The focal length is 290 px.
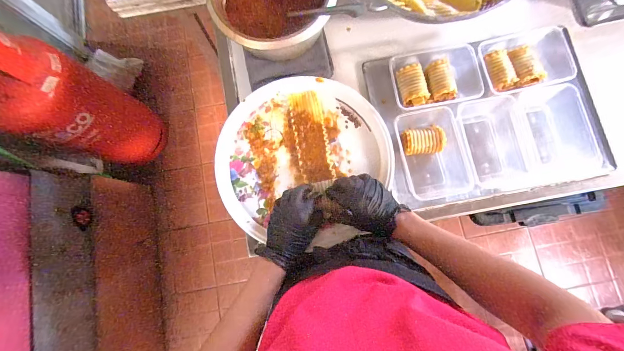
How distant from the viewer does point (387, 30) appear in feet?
2.162

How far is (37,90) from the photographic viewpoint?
2.789 feet

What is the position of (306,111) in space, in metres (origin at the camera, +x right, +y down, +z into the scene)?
(-0.011, -0.136, 0.606)

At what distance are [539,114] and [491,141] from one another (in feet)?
0.396

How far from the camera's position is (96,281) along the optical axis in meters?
1.006

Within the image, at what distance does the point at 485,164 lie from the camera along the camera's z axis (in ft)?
1.937

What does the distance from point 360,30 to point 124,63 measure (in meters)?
1.342

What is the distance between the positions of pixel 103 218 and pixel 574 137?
58.08 inches

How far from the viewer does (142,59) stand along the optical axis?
4.889 feet

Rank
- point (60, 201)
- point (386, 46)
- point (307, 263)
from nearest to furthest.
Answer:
point (307, 263) < point (386, 46) < point (60, 201)

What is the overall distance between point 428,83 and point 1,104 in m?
1.118

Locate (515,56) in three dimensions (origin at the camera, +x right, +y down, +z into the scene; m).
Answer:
(0.427, -0.249, 0.601)

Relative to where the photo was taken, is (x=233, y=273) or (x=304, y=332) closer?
(x=304, y=332)

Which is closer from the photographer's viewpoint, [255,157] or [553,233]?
[255,157]

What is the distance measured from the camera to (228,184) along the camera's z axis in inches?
23.01

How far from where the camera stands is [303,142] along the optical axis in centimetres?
59.8

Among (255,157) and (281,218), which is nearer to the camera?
(281,218)

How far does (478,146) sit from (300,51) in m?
0.421

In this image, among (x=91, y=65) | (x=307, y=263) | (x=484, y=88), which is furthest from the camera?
(x=91, y=65)

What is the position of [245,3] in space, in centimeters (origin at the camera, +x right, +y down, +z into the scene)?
(-13.3, -34.4, 57.5)

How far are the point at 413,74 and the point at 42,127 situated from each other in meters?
1.079

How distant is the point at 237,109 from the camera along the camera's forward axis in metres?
0.607

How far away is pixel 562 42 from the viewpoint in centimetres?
57.2
